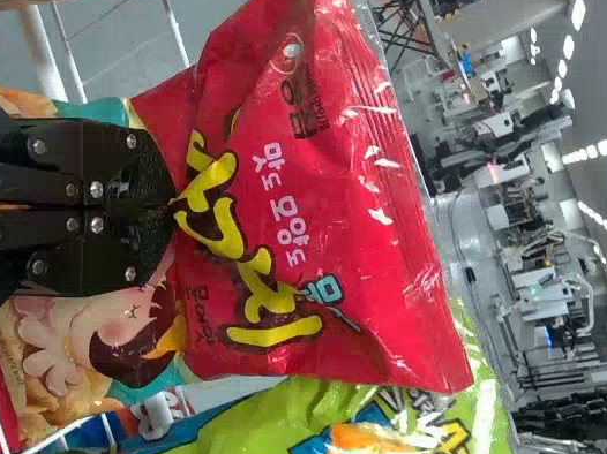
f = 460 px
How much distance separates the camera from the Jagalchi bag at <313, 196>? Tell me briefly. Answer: The depth is 151 mm.
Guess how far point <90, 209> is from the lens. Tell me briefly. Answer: Approximately 128 mm.
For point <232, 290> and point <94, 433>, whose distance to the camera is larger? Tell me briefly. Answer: My answer is point <94, 433>.
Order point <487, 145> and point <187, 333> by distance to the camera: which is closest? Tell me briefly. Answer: Point <187, 333>, I think.
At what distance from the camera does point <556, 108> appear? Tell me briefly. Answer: 3293 mm or so.
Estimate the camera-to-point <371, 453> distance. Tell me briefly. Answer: I'd estimate 184 mm.
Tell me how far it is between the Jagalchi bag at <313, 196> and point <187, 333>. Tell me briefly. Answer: Somewhere around 84 mm.
